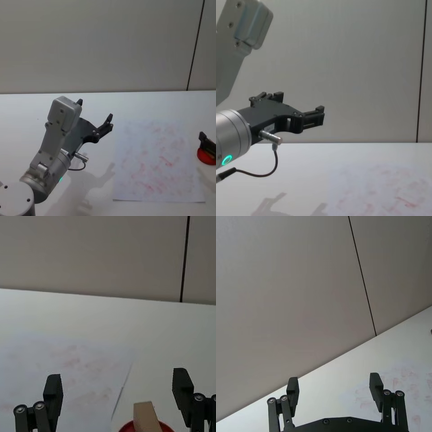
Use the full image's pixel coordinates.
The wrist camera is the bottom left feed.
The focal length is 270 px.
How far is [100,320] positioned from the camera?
0.46 metres

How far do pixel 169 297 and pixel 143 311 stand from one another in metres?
0.07

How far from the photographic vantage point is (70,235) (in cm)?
48.9

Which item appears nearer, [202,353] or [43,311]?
[202,353]

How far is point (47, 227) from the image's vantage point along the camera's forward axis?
19.34 inches

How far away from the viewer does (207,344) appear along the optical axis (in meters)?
0.39

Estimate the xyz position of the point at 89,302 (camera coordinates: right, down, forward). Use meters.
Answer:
(-0.035, -0.043, 0.520)

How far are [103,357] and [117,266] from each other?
19.8 centimetres

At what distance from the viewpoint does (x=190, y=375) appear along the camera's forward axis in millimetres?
343

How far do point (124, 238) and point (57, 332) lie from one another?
7.96 inches

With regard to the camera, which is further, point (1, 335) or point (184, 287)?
point (184, 287)

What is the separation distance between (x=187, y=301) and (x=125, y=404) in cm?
26.5

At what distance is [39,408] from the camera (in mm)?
151

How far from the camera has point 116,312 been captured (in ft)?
1.58

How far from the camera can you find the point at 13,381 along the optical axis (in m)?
0.35

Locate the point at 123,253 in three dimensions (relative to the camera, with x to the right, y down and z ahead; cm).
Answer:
(2.8, -13.0, 48.0)

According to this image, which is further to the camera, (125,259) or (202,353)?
(125,259)

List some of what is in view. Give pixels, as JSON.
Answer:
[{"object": "stamp", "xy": [147, 418]}]
